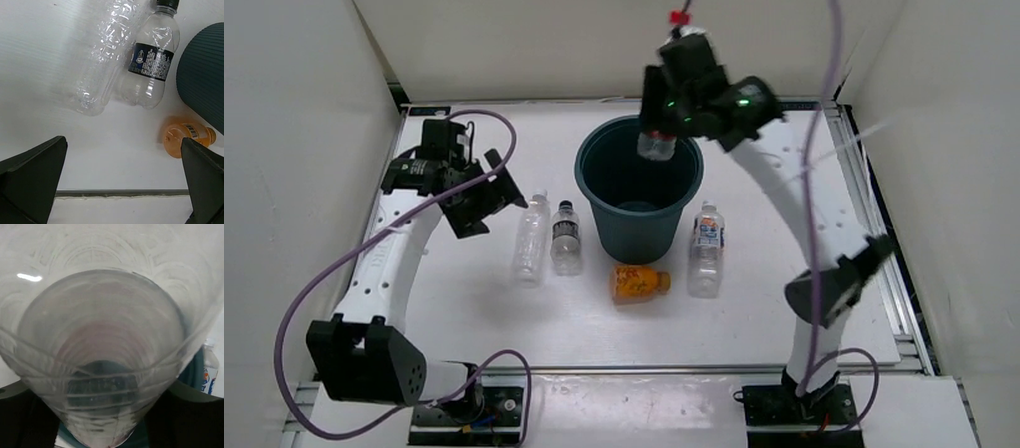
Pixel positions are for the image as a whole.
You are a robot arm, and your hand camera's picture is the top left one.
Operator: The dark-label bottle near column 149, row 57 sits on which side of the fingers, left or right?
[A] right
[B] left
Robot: [A]
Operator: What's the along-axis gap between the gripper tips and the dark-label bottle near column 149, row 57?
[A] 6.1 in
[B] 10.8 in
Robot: [A]
